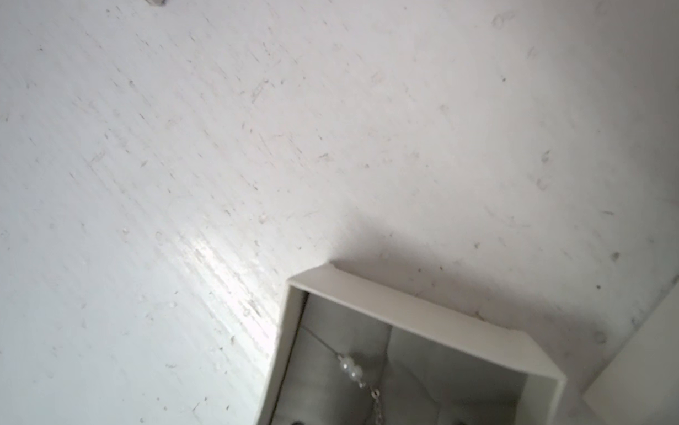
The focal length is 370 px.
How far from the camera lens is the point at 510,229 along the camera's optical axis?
115 mm

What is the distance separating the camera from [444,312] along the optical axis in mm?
115

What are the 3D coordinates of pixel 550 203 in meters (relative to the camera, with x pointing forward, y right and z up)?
(0.112, 0.068, 0.003)

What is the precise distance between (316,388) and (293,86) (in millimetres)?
95

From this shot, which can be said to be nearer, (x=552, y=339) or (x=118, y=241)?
(x=552, y=339)

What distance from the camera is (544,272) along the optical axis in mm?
112

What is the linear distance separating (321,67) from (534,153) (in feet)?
0.25

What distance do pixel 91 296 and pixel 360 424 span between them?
0.11m

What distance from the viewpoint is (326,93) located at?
0.13 m

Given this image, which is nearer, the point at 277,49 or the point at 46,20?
the point at 277,49

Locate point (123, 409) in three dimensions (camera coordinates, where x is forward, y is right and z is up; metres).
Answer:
(0.143, -0.079, -0.068)

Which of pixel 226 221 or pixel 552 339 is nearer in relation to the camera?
pixel 552 339

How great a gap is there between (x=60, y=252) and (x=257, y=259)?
0.08m

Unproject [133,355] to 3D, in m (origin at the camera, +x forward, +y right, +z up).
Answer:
(0.143, -0.074, -0.049)

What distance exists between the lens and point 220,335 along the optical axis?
0.445ft

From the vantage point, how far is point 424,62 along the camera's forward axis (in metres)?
0.12

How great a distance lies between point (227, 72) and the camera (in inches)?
5.39

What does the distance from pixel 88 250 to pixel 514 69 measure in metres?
0.16

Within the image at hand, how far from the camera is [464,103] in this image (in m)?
0.12

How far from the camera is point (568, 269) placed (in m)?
0.11

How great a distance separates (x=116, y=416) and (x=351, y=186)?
0.12 metres
